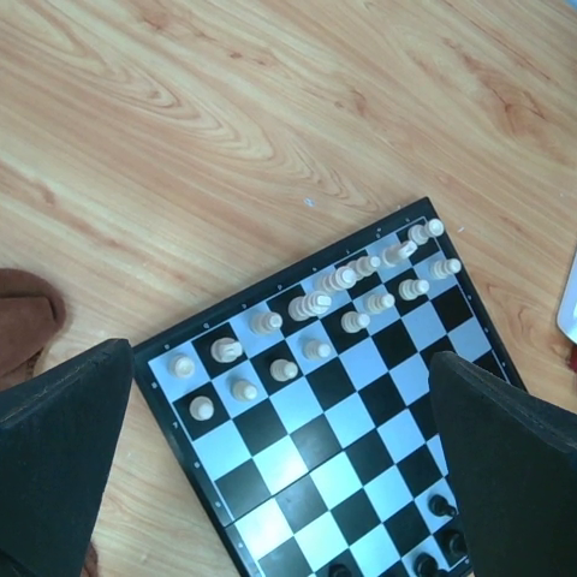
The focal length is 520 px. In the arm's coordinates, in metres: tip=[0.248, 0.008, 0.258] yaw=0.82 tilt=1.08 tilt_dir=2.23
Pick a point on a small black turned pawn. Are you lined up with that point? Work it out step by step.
Small black turned pawn: at (439, 507)
Where the gripper would land if lowered straight down: (192, 376)
Gap right in the picture ≈ 0.198 m
Gap up in the picture ≈ -0.096 m
Picture right, in the arm's axes = (cos(yaw), sin(yaw)) = (cos(0.82), sin(0.82)) = (0.682, 0.731)
Picture up, in the arm's axes = (-sin(yaw), cos(yaw)) = (-0.731, 0.682)
Move = gap right × picture right + gap up × picture up = 0.198 × (0.682, 0.731) + (-0.096) × (-0.731, 0.682) = (0.205, 0.079) m
Target = tip + move = (0.248, 0.008) + (0.205, 0.079) = (0.453, 0.087) m
Length of the move = √(0.205² + 0.079²) = 0.220 m
Lined up (within 0.02 m)? 0.220 ≥ 0.02, so no
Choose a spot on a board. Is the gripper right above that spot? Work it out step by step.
Board: at (315, 468)
Where the gripper would land if lowered straight down: (192, 376)
Gap right in the picture ≈ 0.097 m
Gap up in the picture ≈ -0.064 m
Picture right, in the arm's axes = (cos(yaw), sin(yaw)) = (cos(0.82), sin(0.82)) = (0.682, 0.731)
Picture up, in the arm's axes = (-sin(yaw), cos(yaw)) = (-0.731, 0.682)
Move = gap right × picture right + gap up × picture up = 0.097 × (0.682, 0.731) + (-0.064) × (-0.731, 0.682) = (0.113, 0.027) m
Target = tip + move = (0.248, 0.008) + (0.113, 0.027) = (0.361, 0.035) m
Length of the move = √(0.113² + 0.027²) = 0.116 m
Lined up (within 0.02 m)? 0.116 ≥ 0.02, so no
